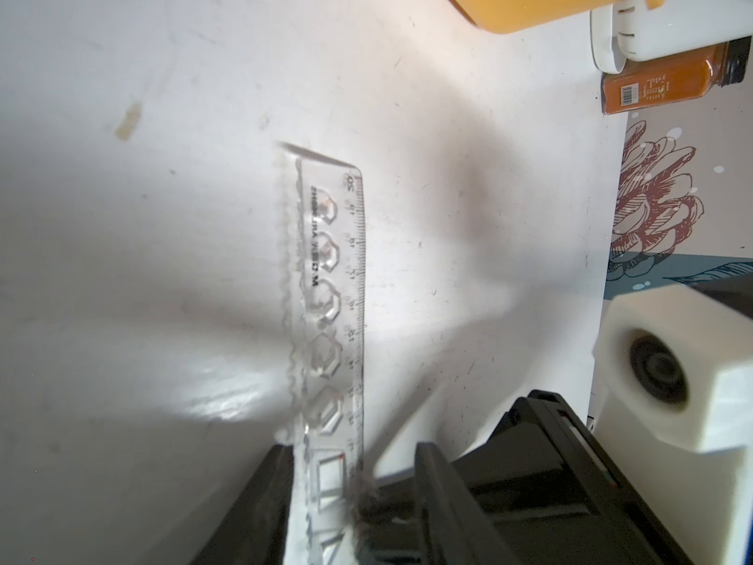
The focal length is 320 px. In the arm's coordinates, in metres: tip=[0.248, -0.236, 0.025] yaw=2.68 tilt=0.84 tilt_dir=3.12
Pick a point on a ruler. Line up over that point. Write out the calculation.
Ruler: at (327, 228)
Where the gripper would land: (321, 431)
Offset right in the image ≈ 0.003 m
Offset up in the image ≈ 0.063 m
Image right, in the arm's axes = (cos(yaw), sin(yaw)) = (cos(2.68), sin(2.68)) = (-0.895, 0.445)
Image up, in the arm's axes = (-sin(yaw), cos(yaw)) = (-0.445, -0.895)
Move = offset right * image right + offset up * image up = 0.003 * (-0.895, 0.445) + 0.063 * (-0.445, -0.895) = (-0.031, -0.055) m
New position = tip + move = (0.248, -0.236) + (-0.031, -0.055) = (0.217, -0.291) m
Distance to move = sqrt((-0.031)^2 + (-0.055)^2) = 0.063 m
Lined up before moving (within 0.02 m)? 0.063 >= 0.02, so no
